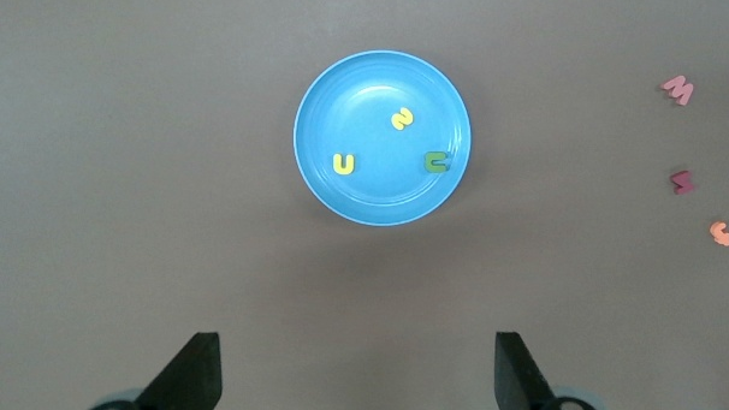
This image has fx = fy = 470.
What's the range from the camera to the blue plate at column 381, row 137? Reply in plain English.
53.9 cm from the camera.

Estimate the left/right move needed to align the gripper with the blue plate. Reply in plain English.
Estimate: 0.2 cm to the right.

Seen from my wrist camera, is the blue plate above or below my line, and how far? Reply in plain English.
Target offset 6.2 cm up.

